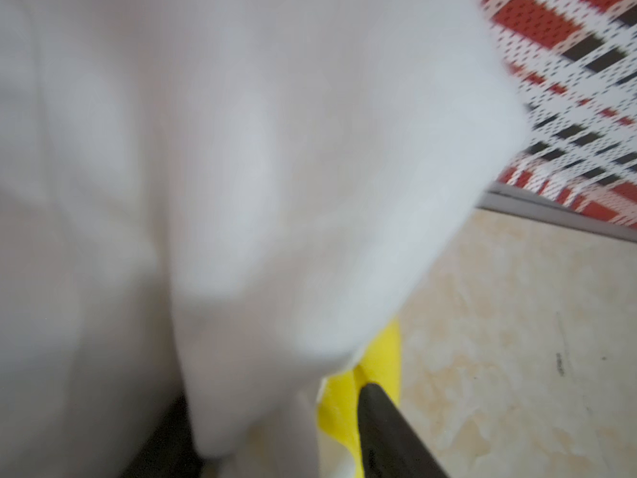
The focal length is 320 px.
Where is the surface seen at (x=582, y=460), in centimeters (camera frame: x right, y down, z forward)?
(23.0, 18.2, 32.9)

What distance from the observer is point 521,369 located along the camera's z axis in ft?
1.068

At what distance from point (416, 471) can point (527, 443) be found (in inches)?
12.00

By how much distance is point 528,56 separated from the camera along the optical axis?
27.0 centimetres

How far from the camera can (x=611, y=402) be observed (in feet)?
1.229

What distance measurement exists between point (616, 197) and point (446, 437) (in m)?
0.423

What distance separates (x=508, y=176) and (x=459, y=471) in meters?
0.312

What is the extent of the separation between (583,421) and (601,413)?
33 mm

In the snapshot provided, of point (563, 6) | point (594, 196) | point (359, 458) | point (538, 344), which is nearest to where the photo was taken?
point (359, 458)

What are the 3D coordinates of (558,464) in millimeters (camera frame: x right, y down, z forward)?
(201, 179, 313)

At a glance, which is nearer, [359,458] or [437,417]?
[359,458]

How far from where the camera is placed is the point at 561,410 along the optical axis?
0.335 m

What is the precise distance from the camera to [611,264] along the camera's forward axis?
1.521 feet

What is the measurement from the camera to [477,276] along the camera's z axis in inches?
13.17

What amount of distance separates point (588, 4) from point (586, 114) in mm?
141

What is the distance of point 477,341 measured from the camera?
31.0 centimetres

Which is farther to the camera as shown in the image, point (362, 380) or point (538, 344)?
point (538, 344)

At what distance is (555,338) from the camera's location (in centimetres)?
36.2

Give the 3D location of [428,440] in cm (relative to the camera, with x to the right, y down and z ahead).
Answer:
(7.8, 13.6, 25.6)

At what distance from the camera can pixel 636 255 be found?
0.503 metres

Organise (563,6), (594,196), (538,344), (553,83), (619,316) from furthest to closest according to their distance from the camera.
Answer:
(594,196), (619,316), (538,344), (553,83), (563,6)

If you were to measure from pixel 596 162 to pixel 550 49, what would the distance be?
0.223m

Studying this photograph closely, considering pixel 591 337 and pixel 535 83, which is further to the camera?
pixel 591 337
